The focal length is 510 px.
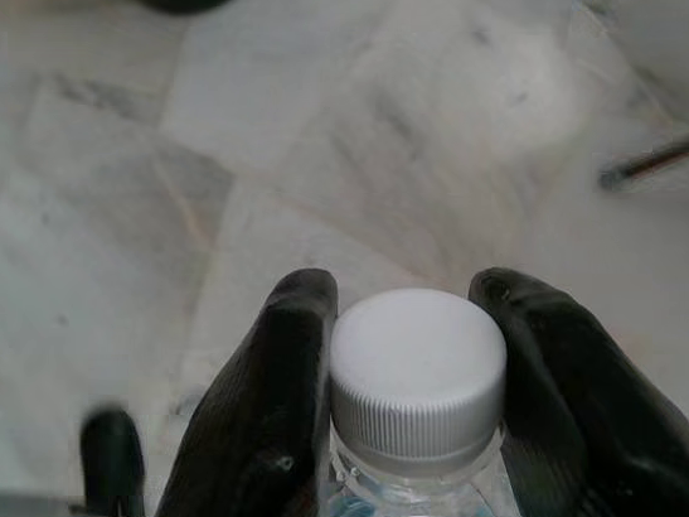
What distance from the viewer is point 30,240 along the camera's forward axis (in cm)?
69.5

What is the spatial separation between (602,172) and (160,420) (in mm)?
683

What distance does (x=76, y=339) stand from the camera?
67.4 cm

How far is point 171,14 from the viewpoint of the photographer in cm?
78.5

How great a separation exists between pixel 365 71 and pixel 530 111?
237 mm

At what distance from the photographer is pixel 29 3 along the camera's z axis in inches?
32.00

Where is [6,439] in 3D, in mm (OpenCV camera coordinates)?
(-450, 241, 666)

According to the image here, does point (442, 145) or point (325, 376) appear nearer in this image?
point (325, 376)

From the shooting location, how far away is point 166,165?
2.317 ft

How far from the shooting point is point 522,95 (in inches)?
27.98

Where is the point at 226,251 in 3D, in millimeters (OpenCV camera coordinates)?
(-162, -11, 686)

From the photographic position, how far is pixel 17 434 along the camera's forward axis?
2.185 feet

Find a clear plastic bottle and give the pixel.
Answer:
[412, 506]

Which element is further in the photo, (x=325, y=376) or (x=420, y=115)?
(x=420, y=115)

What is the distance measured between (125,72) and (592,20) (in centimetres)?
70.8

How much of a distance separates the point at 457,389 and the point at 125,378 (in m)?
0.685

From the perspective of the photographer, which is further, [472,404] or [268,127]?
[268,127]

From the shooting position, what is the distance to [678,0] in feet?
2.645

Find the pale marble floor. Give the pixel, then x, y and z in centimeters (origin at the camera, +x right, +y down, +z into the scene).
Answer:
[343, 153], at (-0.4, -14.7, 70.1)
